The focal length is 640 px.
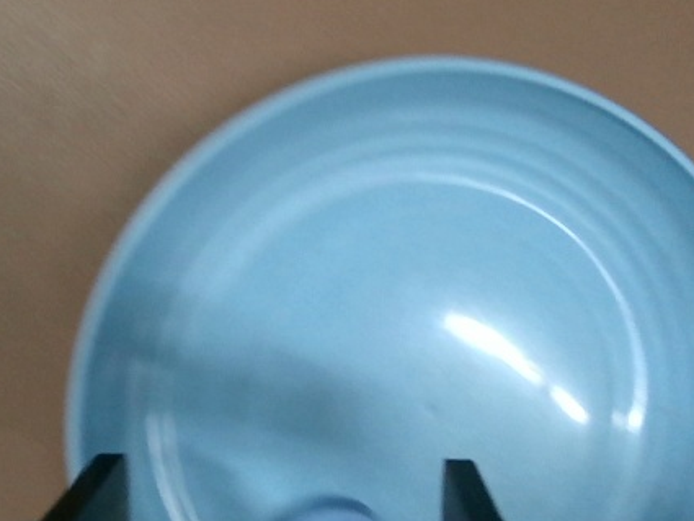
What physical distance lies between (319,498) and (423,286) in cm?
7.0

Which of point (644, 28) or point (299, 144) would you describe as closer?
point (299, 144)

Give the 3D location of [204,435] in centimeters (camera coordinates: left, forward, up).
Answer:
(4.1, 18.2, -5.1)

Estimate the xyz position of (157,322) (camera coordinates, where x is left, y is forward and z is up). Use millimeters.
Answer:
(54, 178, -18)

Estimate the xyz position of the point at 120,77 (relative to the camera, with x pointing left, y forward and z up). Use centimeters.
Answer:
(6.7, 18.3, 5.4)

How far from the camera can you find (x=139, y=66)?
0.183 metres

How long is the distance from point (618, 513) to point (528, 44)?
146 millimetres

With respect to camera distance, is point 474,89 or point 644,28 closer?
point 474,89

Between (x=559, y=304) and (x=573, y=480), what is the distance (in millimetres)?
54

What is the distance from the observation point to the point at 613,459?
0.642ft

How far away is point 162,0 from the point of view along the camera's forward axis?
0.602ft

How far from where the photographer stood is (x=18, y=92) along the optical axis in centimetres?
18.0

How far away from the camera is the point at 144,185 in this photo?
0.184m

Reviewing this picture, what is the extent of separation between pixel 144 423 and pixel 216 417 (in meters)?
0.020

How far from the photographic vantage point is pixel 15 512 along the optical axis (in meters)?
0.183

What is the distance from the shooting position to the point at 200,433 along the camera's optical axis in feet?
0.598

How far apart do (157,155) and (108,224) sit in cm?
2.5

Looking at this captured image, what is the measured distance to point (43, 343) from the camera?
0.182 meters

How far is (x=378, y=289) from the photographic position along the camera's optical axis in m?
0.189

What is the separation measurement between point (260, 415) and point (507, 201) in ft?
0.317
